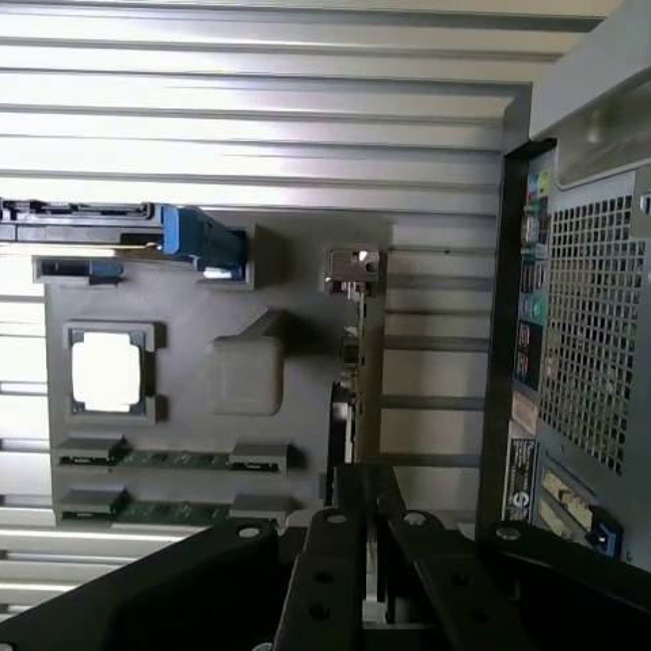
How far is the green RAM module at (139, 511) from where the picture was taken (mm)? 343
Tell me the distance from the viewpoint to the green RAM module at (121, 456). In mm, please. 337
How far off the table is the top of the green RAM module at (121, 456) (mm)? 30
